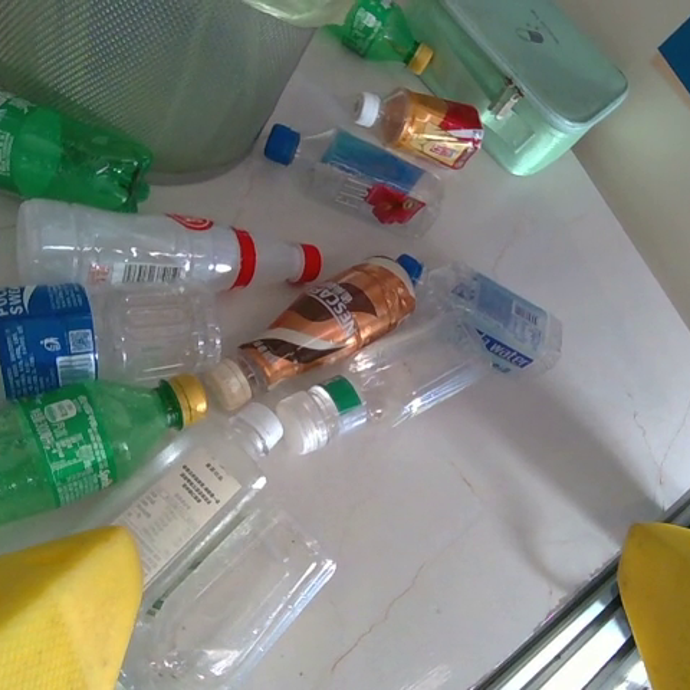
Estimate the camera's range to the green label located at 68,430.

28.0 centimetres, roughly.

Tell me the actual length of the green label located at 68,430.

About 5.7 centimetres, I think.

What is the depth value of the blue cap located at 281,147?

It's about 47.3 centimetres away.

